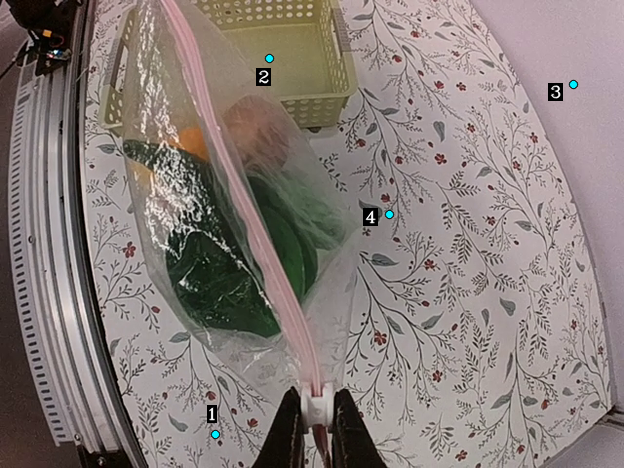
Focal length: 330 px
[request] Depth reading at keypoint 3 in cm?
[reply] Approximately 36.9 cm.
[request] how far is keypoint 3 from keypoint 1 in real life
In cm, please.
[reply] ~69.6 cm
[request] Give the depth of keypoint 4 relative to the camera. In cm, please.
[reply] Roughly 39.3 cm from the viewpoint.
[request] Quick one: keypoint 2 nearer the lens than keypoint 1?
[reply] No.
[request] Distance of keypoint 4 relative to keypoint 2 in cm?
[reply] Roughly 27.4 cm.
